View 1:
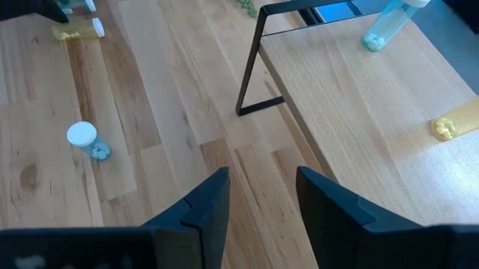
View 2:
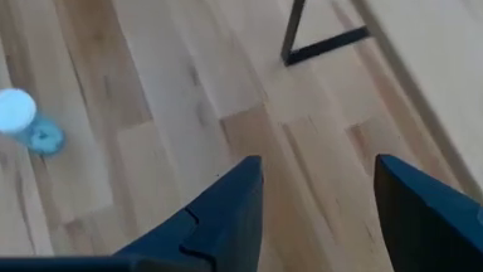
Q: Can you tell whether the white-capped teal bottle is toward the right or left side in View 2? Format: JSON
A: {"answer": "left"}
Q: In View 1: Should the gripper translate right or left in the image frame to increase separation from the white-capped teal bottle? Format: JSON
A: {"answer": "right"}
